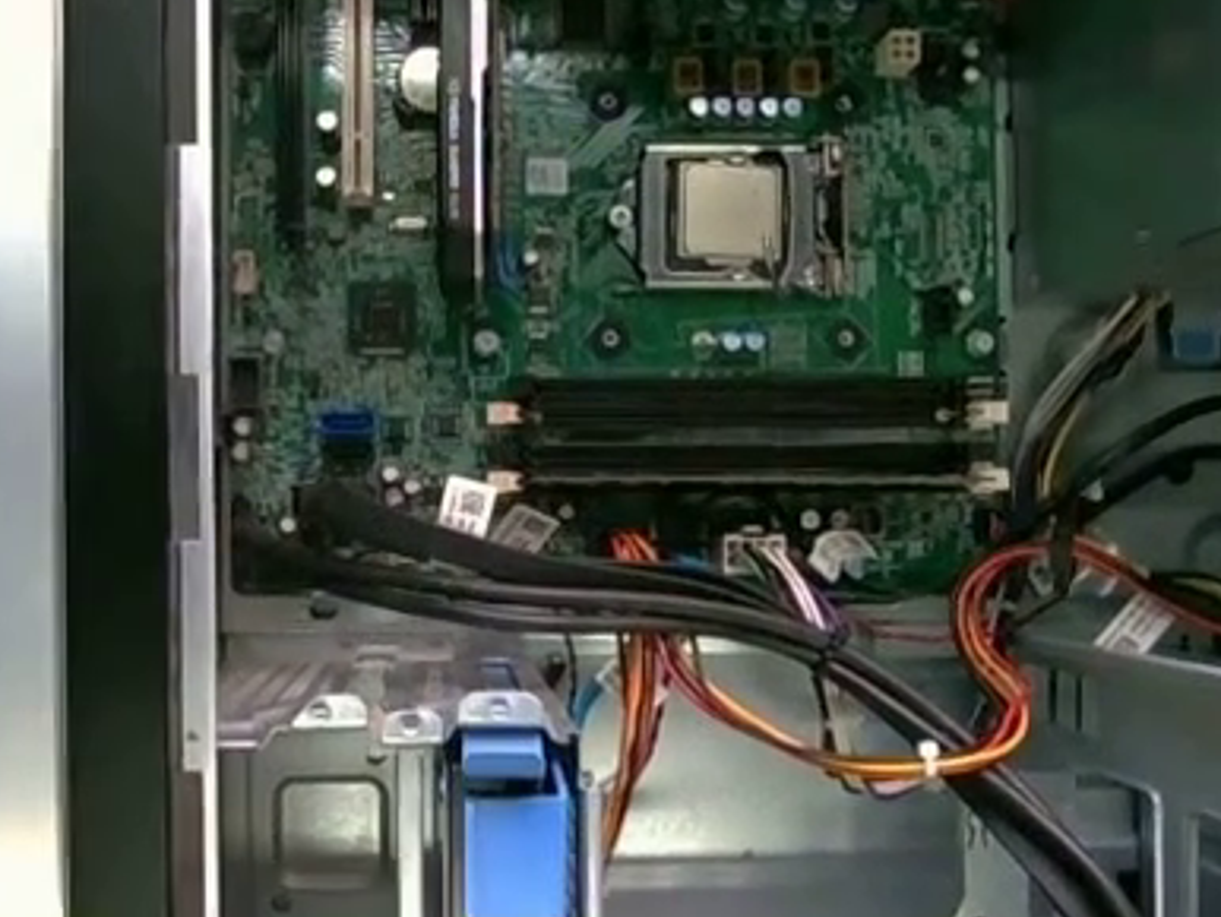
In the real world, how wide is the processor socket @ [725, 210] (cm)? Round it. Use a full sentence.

The real-world width of the processor socket @ [725, 210] is close to 5 cm.

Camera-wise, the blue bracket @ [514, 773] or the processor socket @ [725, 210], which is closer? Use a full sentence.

Weighing the blue bracket @ [514, 773] against the processor socket @ [725, 210] for camera distance, the nearer is the blue bracket.

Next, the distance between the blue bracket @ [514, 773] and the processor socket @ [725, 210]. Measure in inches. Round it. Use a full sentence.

The straight-line distance between the blue bracket @ [514, 773] and the processor socket @ [725, 210] is 8 in.

